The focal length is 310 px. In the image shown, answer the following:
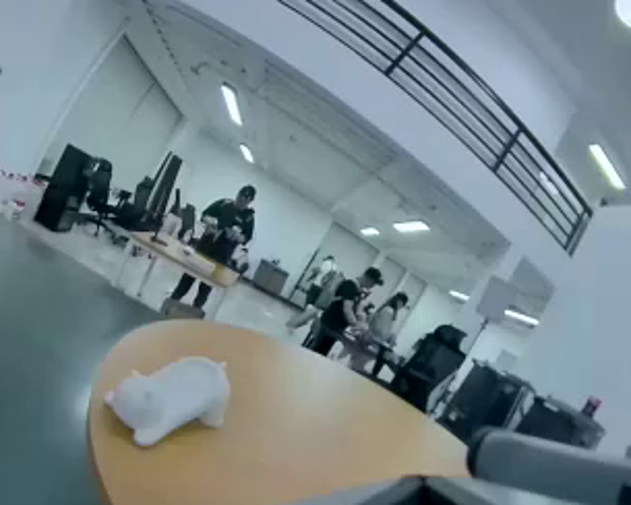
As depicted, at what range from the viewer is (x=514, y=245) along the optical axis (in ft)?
10.564

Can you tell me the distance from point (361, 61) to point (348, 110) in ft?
1.814

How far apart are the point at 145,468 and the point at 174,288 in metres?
4.142

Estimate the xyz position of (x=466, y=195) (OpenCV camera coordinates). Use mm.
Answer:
(1609, -688, 3211)

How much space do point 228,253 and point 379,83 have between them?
99.99 inches

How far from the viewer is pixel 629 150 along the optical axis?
9.394 feet

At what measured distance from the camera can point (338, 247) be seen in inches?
230.26

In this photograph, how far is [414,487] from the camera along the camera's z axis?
0.077 metres

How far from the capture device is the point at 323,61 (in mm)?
3143

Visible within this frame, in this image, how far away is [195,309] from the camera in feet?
12.022

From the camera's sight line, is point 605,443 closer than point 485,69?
Yes

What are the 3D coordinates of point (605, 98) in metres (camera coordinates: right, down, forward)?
(3.255, -2.145, 2.714)

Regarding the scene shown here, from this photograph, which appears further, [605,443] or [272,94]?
[272,94]

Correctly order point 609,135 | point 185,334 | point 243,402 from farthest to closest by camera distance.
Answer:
point 609,135
point 185,334
point 243,402

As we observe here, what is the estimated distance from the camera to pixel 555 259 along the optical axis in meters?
3.233

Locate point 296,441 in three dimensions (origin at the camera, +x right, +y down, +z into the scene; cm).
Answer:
(-4.5, 30.5, 46.1)

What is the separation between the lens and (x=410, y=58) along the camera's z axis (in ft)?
10.455

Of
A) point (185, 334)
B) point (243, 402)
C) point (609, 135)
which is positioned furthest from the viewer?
point (609, 135)

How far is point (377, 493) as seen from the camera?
77mm

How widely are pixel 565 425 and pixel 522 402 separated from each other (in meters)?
0.708

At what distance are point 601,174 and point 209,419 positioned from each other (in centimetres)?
542.4

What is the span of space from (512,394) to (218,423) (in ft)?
9.398
